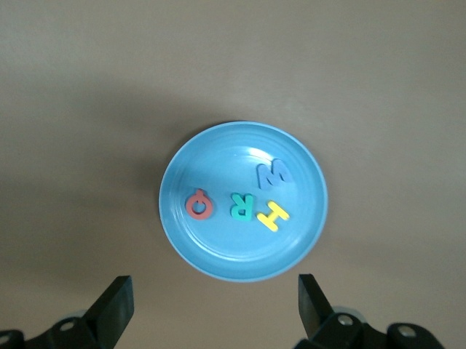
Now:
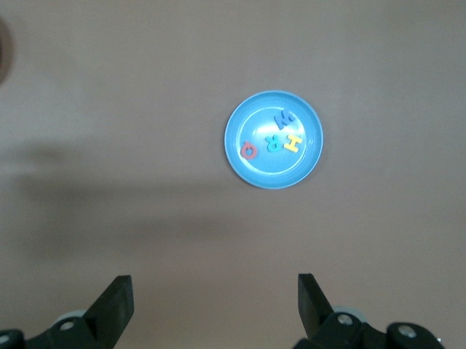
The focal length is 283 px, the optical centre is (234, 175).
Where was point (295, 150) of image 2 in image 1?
[274, 228]
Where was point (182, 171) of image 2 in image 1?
[81, 202]
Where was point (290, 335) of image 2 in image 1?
out of view
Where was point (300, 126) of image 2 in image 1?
[293, 194]
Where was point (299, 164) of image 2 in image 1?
[272, 251]
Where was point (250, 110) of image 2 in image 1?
[221, 143]
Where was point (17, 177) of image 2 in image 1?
out of view
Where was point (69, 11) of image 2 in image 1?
out of view
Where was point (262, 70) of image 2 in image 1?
[263, 81]
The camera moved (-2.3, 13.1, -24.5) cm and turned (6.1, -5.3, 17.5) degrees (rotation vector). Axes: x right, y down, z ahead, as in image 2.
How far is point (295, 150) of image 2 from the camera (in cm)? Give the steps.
Same point in image 1: (274, 228)
Lens distortion: small
Without the rotation = (274, 228) rotated by (-6.1, 5.3, -17.5) degrees = (322, 242)
Parallax in y = 242 - 150 = 92 px
Pixels from centre = 242 - 175 = 67 px
Depth = (focal length * move down - pixels from centre * move ahead) / parallax = (283 * 13.1 - 67 * (-24.5)) / 92 = (3707.3 - (-1641.5)) / 92 = 5348.8 / 92 = 58.1 cm
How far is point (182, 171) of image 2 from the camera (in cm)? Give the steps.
Same point in image 1: (81, 202)
Lens distortion: small
Without the rotation = (81, 202) rotated by (-6.1, 5.3, -17.5) degrees = (129, 271)
Parallax in y = 271 - 171 = 100 px
Pixels from centre = 271 - 175 = 96 px
Depth = (focal length * move down - pixels from centre * move ahead) / parallax = (283 * 13.1 - 96 * (-24.5)) / 100 = (3707.3 - (-2352)) / 100 = 6059.3 / 100 = 60.6 cm
